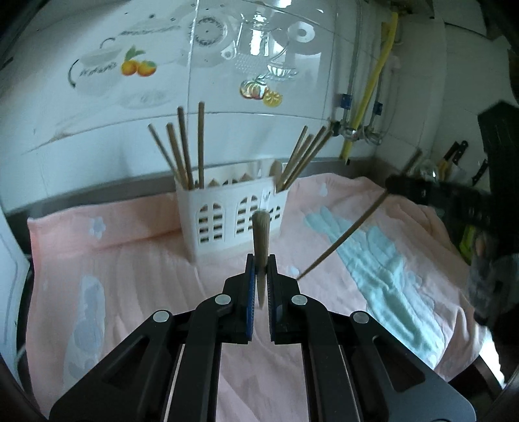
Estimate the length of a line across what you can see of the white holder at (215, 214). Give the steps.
Real size ~ 15.2 cm
Opposite edges: (227, 164), (241, 251)
Size in the image = sqrt((241 - 227)**2 + (251 - 164)**2) = 88 px
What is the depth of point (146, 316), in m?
0.220
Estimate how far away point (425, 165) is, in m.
0.473
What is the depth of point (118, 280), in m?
0.255
